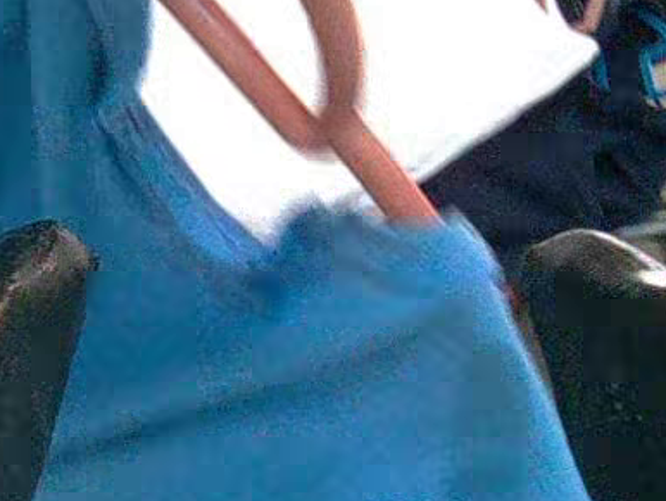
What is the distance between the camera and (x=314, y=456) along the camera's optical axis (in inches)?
5.29

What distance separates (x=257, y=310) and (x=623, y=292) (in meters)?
0.07

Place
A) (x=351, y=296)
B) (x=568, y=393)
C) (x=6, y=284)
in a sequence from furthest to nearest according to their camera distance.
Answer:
(x=351, y=296) → (x=568, y=393) → (x=6, y=284)

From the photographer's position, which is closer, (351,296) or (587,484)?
(587,484)

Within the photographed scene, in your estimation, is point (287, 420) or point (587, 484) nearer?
point (587, 484)

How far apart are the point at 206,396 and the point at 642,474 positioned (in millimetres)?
82

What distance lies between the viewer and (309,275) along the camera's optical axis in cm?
12.4

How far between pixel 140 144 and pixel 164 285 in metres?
0.03

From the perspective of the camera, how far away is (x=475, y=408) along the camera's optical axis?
118mm

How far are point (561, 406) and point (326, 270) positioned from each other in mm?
44

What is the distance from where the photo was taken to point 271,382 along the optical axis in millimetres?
137

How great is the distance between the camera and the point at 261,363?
5.35 inches

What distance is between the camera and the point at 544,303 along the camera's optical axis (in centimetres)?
10.1

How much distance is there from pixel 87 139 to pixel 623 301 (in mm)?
87

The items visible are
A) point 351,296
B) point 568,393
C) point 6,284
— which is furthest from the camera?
point 351,296

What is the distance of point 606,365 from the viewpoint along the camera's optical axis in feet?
0.28

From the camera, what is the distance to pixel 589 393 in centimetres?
8.9

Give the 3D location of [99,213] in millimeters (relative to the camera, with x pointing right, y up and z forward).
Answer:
(-43, 7, 124)

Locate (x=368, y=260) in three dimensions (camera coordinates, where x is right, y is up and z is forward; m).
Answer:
(0.006, -0.002, 0.119)

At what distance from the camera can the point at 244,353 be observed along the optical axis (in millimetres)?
135

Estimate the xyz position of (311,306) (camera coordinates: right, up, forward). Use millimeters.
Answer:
(-4, -10, 130)

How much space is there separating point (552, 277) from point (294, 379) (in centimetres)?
5.7

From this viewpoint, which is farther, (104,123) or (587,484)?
(104,123)
